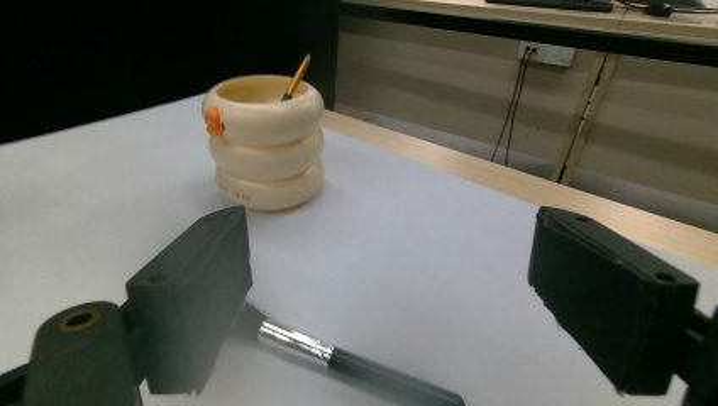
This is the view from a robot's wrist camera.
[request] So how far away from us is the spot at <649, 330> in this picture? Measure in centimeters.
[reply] 6.4 centimeters
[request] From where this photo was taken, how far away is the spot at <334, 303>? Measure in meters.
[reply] 0.247 meters
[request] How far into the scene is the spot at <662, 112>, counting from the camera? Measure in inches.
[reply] 44.7 inches
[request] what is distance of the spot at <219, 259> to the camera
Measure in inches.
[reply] 3.0 inches
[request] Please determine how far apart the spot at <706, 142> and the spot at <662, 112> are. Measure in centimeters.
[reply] 15.1 centimeters
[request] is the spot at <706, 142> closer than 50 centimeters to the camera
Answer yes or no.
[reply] no
